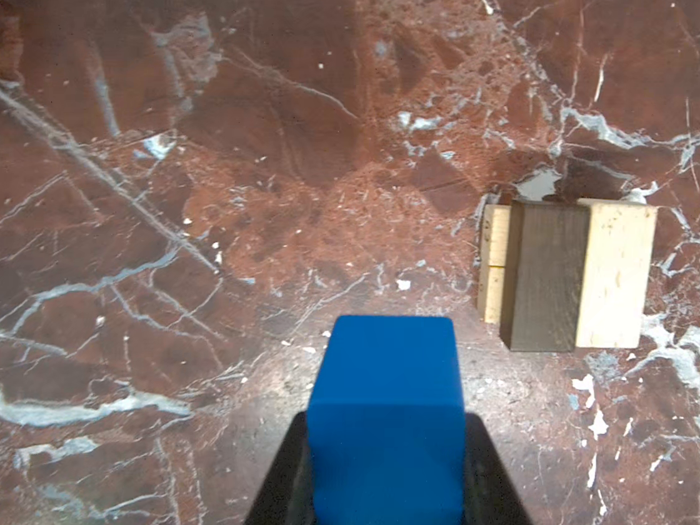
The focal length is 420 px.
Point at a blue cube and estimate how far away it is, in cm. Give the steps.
Position in the image: (385, 407)
Opposite edges: (307, 425), (465, 425)
Apparent size = 465 - 307 = 158 px
True size: about 3.0 cm
Depth = focal length * true size / apparent size = 420 * 3.0 / 158 = 8.0 cm
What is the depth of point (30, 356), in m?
0.189
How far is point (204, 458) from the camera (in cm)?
20.3
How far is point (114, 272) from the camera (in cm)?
18.8
